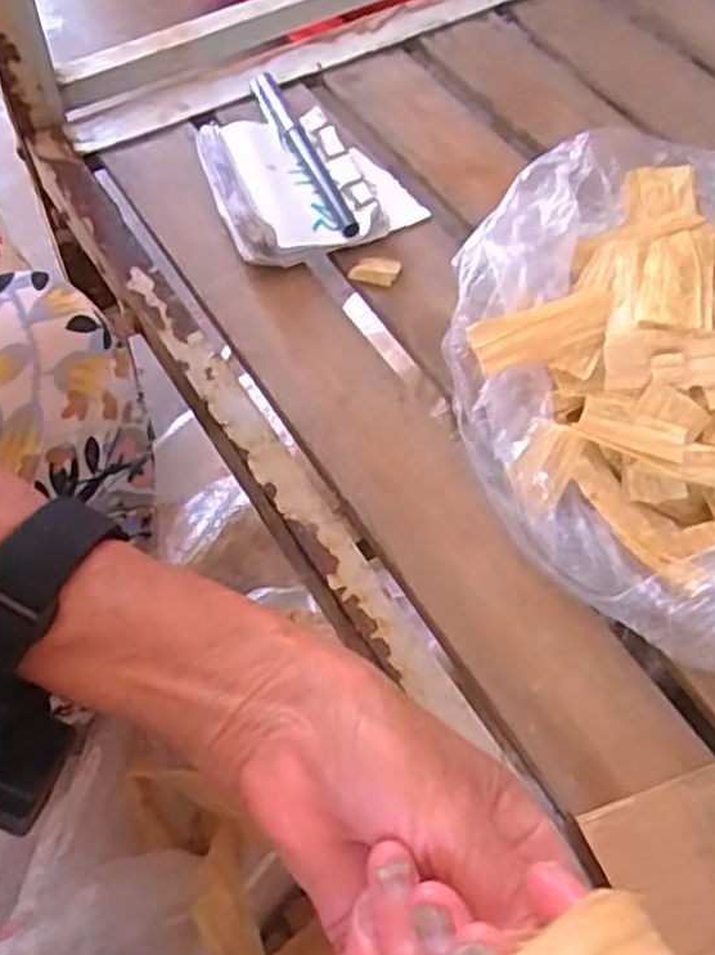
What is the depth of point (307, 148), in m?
0.46
